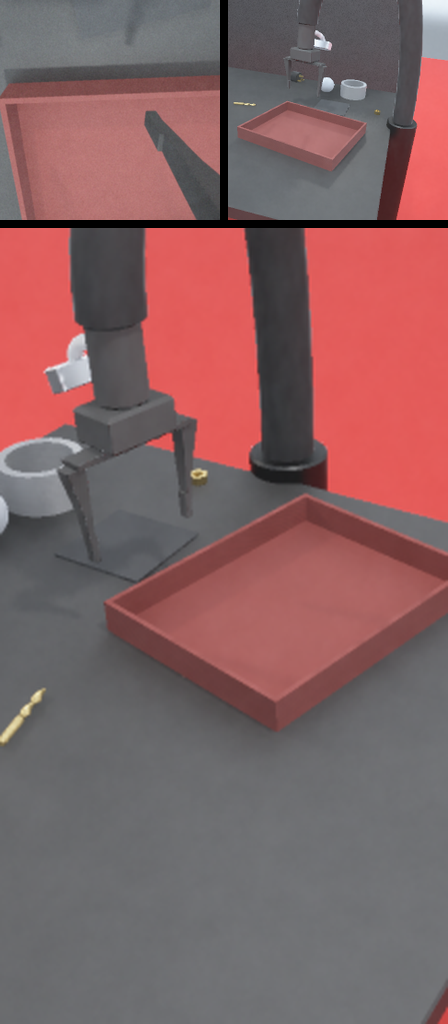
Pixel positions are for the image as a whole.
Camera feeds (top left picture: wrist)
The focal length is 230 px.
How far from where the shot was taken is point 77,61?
19.6 cm

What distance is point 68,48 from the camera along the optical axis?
0.189 meters

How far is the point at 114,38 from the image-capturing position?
7.50 inches

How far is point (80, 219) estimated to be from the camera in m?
0.293

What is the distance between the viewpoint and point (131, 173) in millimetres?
265

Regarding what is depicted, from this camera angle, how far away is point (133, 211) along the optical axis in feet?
0.969

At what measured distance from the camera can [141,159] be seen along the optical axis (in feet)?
0.842

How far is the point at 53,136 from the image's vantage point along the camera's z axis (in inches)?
9.00
